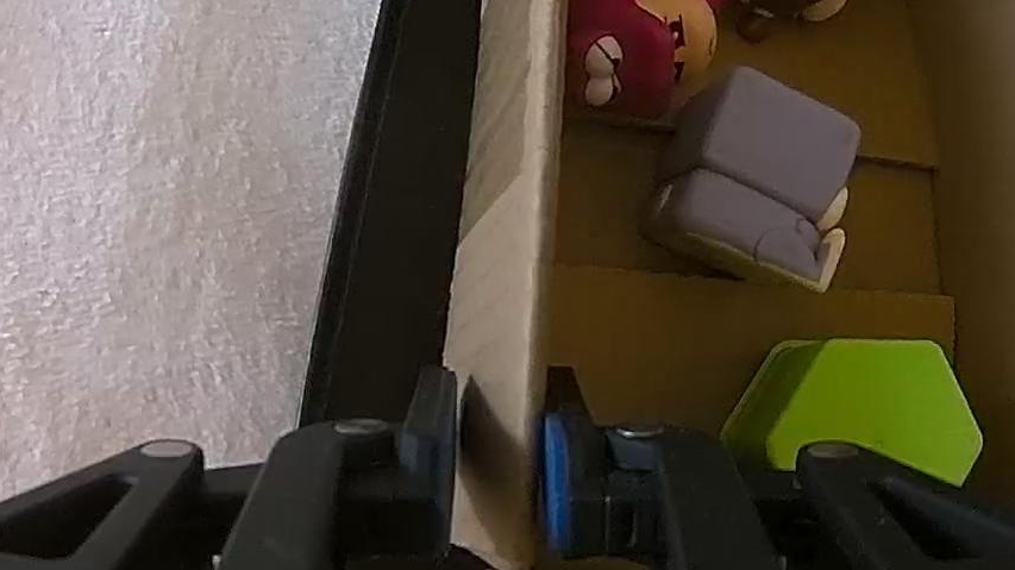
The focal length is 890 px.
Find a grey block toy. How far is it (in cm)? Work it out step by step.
Pixel: (753, 168)
Endpoints: (725, 269), (796, 92)
Size in the image = √((796 − 725)² + (269 − 92)²) = 191 px
True size ≈ 4.7 cm
Depth = focal length × true size / size in the image = 890 × 4.7 / 191 = 21.9 cm
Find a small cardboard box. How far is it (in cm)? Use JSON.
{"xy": [1004, 226], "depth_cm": 21.8}
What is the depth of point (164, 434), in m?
0.203
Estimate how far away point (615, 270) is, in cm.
22.6
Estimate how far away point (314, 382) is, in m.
0.194
